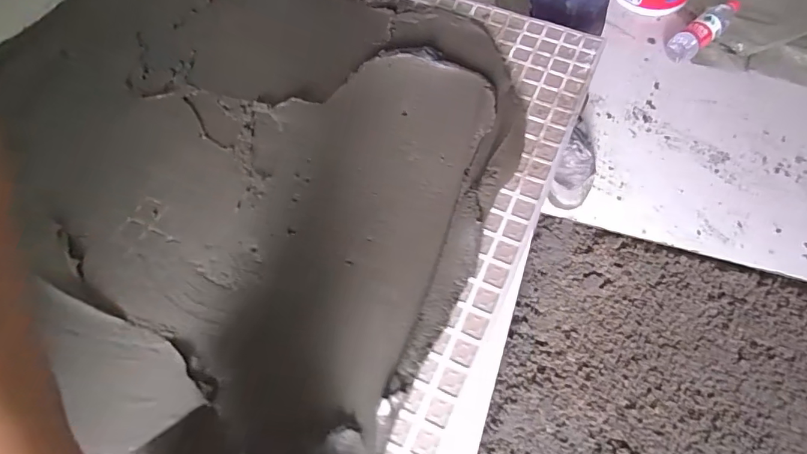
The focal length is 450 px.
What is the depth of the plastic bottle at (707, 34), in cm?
106.5
